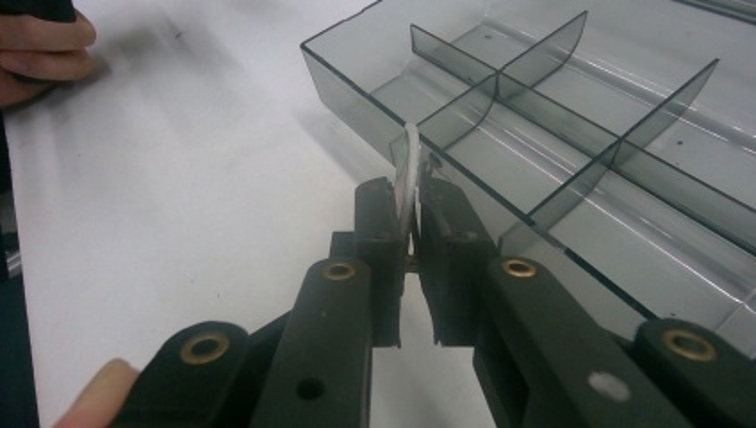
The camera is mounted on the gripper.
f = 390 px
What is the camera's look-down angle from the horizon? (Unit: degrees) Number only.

55

